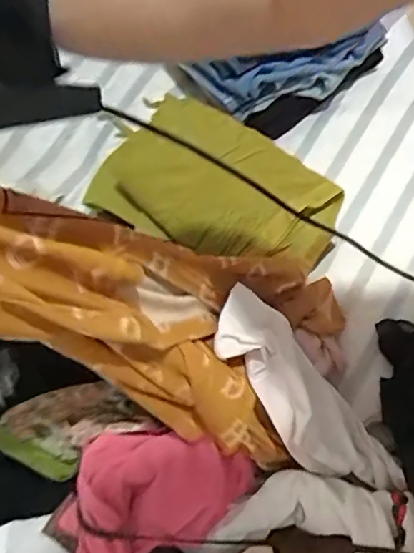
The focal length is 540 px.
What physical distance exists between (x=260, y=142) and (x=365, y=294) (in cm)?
25.0

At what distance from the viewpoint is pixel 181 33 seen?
304 mm

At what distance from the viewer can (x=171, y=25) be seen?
11.86 inches

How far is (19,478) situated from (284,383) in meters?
0.372

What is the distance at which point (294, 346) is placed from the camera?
553 mm

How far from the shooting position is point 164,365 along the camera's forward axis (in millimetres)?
514

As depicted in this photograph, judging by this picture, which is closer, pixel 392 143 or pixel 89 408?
pixel 89 408

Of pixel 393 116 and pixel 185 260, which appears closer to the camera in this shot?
pixel 185 260

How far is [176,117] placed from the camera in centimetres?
70.7

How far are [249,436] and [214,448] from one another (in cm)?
4.7

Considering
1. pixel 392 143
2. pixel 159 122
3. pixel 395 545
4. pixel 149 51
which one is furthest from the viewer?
pixel 392 143

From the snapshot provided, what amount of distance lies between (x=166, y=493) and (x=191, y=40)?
17.82 inches

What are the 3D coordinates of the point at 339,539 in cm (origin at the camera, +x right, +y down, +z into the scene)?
(14.6, 29.1, 57.6)

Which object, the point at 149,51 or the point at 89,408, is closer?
the point at 149,51

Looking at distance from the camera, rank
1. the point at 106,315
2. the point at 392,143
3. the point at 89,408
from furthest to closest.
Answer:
the point at 392,143, the point at 89,408, the point at 106,315

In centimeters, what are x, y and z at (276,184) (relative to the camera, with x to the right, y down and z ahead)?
(9.2, -11.9, 70.3)

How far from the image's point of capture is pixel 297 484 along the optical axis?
0.589 metres

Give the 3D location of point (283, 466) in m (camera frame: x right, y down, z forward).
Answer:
(0.089, 0.218, 0.613)

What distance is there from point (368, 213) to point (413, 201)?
0.230 ft

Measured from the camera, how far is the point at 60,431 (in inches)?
24.02

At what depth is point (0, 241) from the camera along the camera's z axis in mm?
382

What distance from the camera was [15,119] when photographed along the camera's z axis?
328 millimetres
